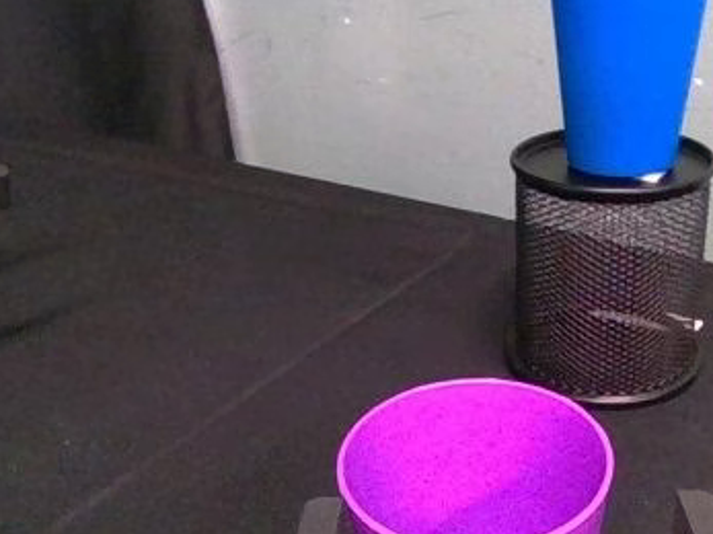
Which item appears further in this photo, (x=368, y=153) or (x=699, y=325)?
(x=368, y=153)

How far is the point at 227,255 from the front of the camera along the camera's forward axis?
1.696ft

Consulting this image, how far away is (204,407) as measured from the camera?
1.191 ft

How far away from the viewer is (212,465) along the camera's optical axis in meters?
0.324

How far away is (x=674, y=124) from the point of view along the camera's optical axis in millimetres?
303

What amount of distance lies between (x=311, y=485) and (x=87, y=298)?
222 millimetres

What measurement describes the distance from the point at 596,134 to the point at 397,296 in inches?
6.61

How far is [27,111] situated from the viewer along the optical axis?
914mm

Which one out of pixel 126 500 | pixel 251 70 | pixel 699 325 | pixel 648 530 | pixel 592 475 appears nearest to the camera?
pixel 592 475

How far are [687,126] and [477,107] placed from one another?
0.753 ft

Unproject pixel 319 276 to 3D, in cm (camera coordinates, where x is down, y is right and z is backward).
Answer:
(0.5, -2.1, -47.7)

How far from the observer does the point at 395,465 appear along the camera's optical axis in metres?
0.211

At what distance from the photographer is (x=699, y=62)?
26.63 inches

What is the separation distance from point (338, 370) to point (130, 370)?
9.9cm

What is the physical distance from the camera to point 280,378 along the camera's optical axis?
0.378m

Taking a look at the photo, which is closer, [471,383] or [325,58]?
[471,383]

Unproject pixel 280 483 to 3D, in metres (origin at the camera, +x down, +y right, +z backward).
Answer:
(0.082, -0.028, -0.310)

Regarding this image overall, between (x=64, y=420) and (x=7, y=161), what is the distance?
1.487 ft

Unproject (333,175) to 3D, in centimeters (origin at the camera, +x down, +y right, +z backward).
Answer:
(-11.7, -2.7, -104.3)

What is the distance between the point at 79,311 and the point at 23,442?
121mm

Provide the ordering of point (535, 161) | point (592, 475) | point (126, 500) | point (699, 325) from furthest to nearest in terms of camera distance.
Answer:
point (699, 325)
point (535, 161)
point (126, 500)
point (592, 475)

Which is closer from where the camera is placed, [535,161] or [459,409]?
[459,409]

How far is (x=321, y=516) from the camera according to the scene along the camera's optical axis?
16.7cm
